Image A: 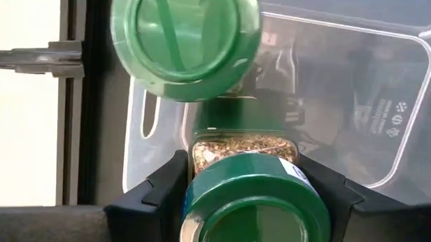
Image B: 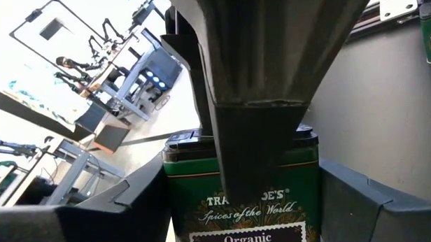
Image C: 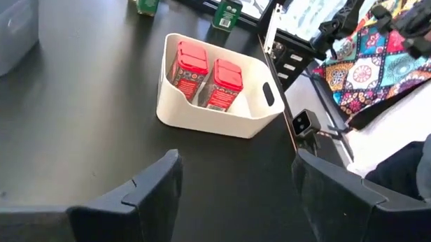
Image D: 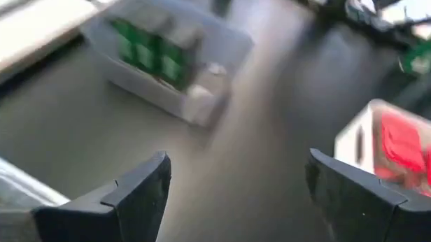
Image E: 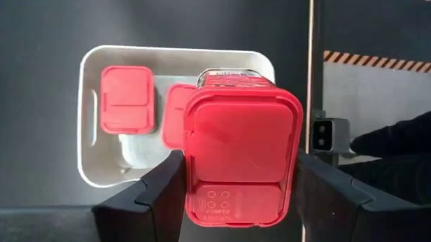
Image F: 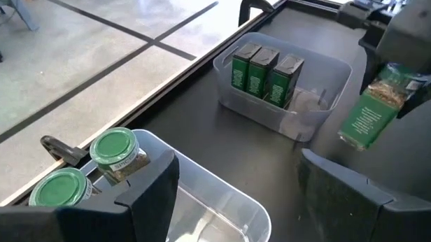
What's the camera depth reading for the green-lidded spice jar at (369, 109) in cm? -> 26.6 cm.
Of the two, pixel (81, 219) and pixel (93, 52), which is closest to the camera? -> The nearer one is pixel (81, 219).
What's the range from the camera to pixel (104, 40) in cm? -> Estimated at 220.3 cm.
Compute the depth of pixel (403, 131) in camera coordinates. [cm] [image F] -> Close to 38.7 cm.
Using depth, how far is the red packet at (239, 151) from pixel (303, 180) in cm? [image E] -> ~2.7 cm
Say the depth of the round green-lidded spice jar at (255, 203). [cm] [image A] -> Close to 6.5 cm.
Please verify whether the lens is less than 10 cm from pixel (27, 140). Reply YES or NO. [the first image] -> NO
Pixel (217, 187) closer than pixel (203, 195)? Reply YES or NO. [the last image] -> YES
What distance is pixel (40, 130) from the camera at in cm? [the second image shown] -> It's about 320.9 cm away.
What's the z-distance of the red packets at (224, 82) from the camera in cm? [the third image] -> It's 34.7 cm away.
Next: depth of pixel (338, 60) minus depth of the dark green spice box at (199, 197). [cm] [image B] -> Depth difference is 36.7 cm.
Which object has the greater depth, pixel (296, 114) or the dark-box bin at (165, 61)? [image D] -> The farther one is pixel (296, 114).
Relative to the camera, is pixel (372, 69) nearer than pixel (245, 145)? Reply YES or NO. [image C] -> NO
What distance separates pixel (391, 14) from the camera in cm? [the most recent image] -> Its depth is about 24.2 cm.
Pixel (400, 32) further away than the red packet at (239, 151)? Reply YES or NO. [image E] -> YES
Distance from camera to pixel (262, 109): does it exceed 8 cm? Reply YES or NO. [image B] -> NO
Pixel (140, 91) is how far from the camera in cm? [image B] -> Roughly 377.9 cm from the viewpoint.
